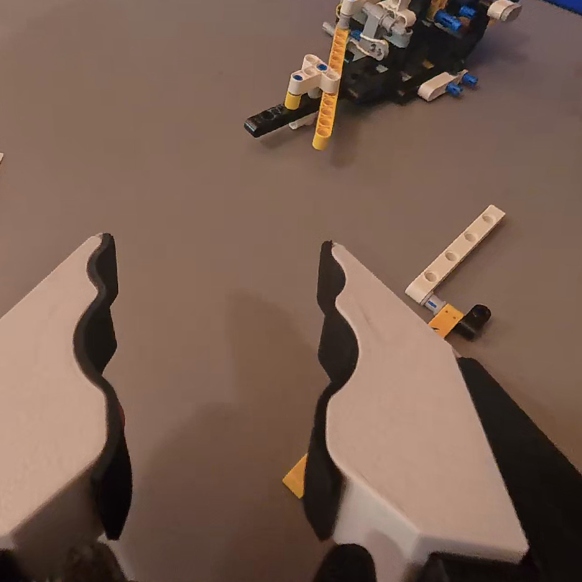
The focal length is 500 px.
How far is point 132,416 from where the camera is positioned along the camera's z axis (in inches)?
6.80

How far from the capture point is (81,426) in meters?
0.073

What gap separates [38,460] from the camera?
67 millimetres

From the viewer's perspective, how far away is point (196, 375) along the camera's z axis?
0.186 meters

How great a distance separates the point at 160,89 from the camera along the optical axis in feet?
0.913

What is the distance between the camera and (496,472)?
75 mm

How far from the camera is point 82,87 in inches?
10.58

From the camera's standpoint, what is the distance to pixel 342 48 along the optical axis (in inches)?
11.13

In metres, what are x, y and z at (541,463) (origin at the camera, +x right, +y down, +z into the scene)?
(0.035, 0.025, 0.077)

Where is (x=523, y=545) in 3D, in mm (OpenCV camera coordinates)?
(28, 31, 66)

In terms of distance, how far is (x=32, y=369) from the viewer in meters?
0.082
